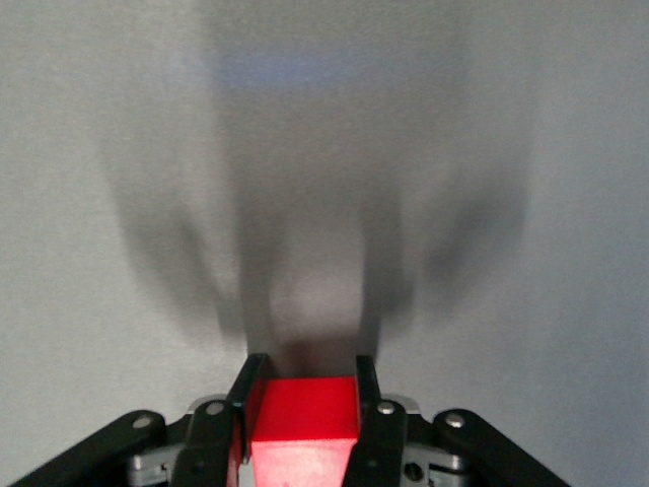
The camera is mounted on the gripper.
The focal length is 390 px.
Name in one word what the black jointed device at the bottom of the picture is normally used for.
Gripping
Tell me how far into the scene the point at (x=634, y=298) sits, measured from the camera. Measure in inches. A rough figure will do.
6
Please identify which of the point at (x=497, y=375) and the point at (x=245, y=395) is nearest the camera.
point at (x=245, y=395)
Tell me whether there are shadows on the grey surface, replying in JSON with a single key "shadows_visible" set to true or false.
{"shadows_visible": true}
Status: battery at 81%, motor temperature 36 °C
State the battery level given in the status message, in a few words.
Battery at 81%
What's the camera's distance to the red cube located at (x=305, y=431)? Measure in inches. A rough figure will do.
5
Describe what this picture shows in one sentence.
A black robotic gripper holds a red block between its fingers above a plain grey surface with soft shadows on it.
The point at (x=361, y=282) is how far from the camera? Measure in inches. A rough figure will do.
6
